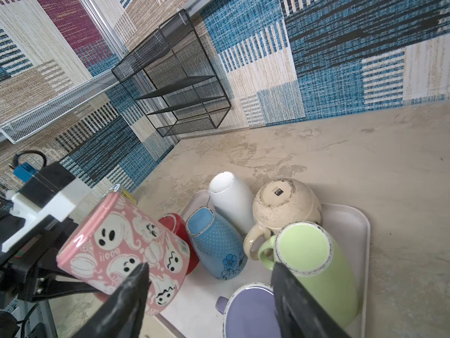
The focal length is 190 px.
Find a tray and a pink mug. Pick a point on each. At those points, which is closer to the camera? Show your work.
Tray: at (190, 317), depth ~ 30.9 cm
Pink mug: at (119, 238), depth ~ 18.4 cm
Depths: 18.4 < 30.9
Closer to the camera: pink mug
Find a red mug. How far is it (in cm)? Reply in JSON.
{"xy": [171, 221], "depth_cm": 37.6}
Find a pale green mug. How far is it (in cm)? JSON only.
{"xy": [305, 247], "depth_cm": 20.0}
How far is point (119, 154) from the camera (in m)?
0.829
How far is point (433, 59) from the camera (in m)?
0.374
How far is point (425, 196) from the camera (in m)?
0.274
